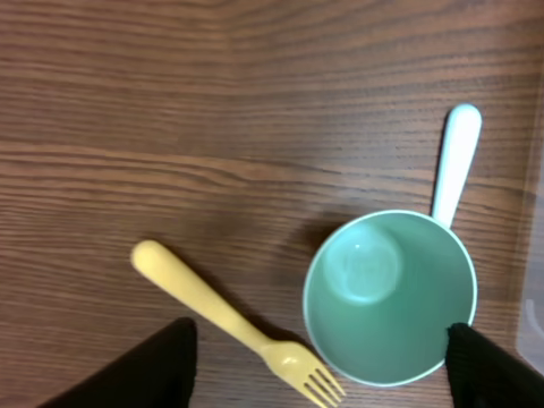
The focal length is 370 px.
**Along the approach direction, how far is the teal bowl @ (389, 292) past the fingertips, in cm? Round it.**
11 cm.

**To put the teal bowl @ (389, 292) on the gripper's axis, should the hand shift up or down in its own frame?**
Down.

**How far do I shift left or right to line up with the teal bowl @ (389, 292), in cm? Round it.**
4 cm right.

